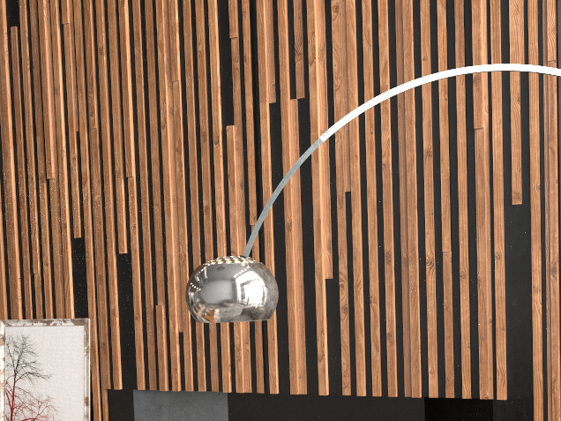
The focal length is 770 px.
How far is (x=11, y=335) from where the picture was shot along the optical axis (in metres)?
4.95

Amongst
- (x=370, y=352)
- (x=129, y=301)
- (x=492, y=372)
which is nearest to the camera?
(x=492, y=372)

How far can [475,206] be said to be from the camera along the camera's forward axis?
3938 millimetres

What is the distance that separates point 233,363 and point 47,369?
1305 mm

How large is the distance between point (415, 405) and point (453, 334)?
702 mm

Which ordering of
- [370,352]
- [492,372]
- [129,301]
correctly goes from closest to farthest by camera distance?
[492,372] → [370,352] → [129,301]

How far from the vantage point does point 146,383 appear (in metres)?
4.59

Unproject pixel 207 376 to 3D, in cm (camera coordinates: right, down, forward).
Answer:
(-43, 97, 443)

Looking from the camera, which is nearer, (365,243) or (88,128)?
(365,243)

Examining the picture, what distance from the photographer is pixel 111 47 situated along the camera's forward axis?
15.8 ft

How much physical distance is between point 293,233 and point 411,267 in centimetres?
68

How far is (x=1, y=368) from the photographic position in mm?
4941

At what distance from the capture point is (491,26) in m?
3.96

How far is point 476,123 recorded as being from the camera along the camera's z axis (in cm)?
393

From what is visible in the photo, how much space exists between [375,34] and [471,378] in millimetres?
1832

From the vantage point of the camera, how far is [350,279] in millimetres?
4151

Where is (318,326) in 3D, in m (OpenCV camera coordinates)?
(0.21, 0.62, 4.16)

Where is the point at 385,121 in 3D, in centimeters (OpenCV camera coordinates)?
(53, -45, 413)

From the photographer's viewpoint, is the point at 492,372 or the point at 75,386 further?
the point at 75,386

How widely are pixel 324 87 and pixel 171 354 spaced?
174 cm

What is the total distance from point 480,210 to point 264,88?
1357 mm

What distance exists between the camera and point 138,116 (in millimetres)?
4721

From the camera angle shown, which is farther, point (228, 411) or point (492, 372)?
point (228, 411)
